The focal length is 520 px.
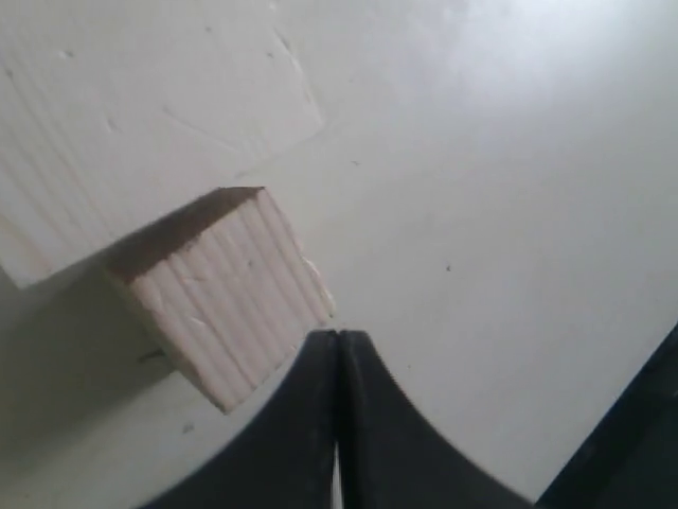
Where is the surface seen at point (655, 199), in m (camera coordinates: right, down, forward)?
(0.234, -0.023, 0.388)

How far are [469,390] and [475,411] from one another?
0.01 meters

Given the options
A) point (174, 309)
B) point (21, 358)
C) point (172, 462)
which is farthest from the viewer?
point (172, 462)

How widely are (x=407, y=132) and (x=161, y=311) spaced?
160mm

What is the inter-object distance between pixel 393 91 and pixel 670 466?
12.69 inches

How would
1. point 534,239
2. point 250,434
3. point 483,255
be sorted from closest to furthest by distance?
point 250,434 → point 483,255 → point 534,239

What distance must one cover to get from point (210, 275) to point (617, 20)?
13.52 inches

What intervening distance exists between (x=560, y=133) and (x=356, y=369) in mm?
278

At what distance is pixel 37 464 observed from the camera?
0.570 ft

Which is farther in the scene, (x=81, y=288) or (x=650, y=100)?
(x=650, y=100)

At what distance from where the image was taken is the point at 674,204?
40.5 centimetres

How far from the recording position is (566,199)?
329 millimetres

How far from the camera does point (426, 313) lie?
266 millimetres

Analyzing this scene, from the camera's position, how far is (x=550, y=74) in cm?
31.6

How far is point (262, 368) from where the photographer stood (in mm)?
152

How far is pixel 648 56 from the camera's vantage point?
378 millimetres

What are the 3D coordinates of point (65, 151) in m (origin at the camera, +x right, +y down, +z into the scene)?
(-0.054, -0.016, 0.105)

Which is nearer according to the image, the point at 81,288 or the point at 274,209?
the point at 274,209

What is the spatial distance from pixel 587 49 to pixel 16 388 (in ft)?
1.16

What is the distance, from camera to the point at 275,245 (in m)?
0.15

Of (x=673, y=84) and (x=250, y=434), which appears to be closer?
(x=250, y=434)

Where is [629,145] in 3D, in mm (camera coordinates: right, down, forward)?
(204, -59, 367)

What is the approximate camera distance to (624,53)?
0.36 meters
